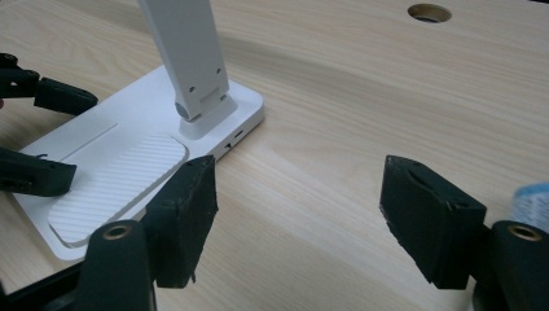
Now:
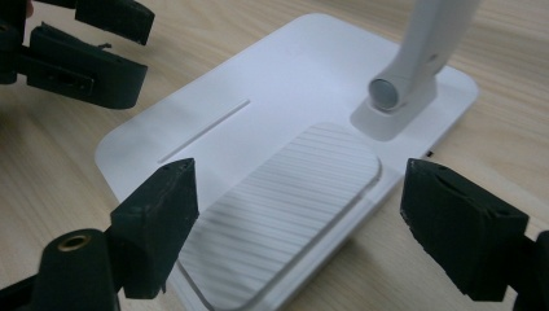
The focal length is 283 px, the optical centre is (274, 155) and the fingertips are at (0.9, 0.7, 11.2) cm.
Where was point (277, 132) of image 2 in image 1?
[130, 141]
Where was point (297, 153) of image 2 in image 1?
[136, 152]
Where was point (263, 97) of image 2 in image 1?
[127, 121]
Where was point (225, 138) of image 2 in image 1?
[97, 148]
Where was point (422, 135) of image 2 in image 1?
[219, 134]
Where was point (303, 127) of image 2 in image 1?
[145, 136]
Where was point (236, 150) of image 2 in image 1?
[102, 155]
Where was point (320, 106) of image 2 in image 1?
[162, 123]
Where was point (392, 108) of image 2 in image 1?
[189, 119]
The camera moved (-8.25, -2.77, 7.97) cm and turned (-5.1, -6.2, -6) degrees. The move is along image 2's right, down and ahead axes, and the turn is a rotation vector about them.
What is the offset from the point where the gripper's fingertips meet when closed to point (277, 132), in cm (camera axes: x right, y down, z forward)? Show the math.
Match in image 1: (130, 141)
Lens distortion: small
Without the rotation = (130, 141) rotated by (5.1, 6.2, 6) degrees = (169, 104)
Disparity in x = 169 − 277 = -108 px
Pixels from centre = 169 − 274 = -105 px
Depth = (focal length × move right − pixels from centre × move ahead) / disparity = (283 × (-8.25) − (-105) × 7.97) / (-108) = (-2334.75 − (-836.85)) / (-108) = -1497.9 / (-108) = 13.9 cm
Right of the camera = (x − centre x) × depth / focal length = (277 − 274) × 13.9 / 283 = 0.1 cm
Down from the camera = (y − centre y) × depth / focal length = (132 − 155) × 13.9 / 283 = -1.1 cm
Offset = (right, down, depth) − fingertips = (0.1, -1.1, 13.9) − (0.9, 0.7, 11.2) = (-0.8, -1.8, 2.7) cm
Between the fingers? no
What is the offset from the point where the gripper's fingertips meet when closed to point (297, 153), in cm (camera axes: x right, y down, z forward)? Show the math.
Match in image 1: (136, 152)
Lens distortion: small
Without the rotation = (136, 152) rotated by (5.1, 6.2, 6) degrees = (174, 115)
Disparity in x = 174 − 297 = -123 px
Pixels from centre = 174 − 274 = -100 px
Depth = (focal length × move right − pixels from centre × move ahead) / disparity = (283 × (-8.25) − (-100) × 7.97) / (-123) = (-2334.75 − (-797)) / (-123) = -1537.75 / (-123) = 12.5 cm
Right of the camera = (x − centre x) × depth / focal length = (297 − 274) × 12.5 / 283 = 1.0 cm
Down from the camera = (y − centre y) × depth / focal length = (153 − 155) × 12.5 / 283 = -0.1 cm
Offset = (right, down, depth) − fingertips = (1.0, -0.1, 12.5) − (0.9, 0.7, 11.2) = (0.1, -0.8, 1.3) cm
Between the fingers? maybe
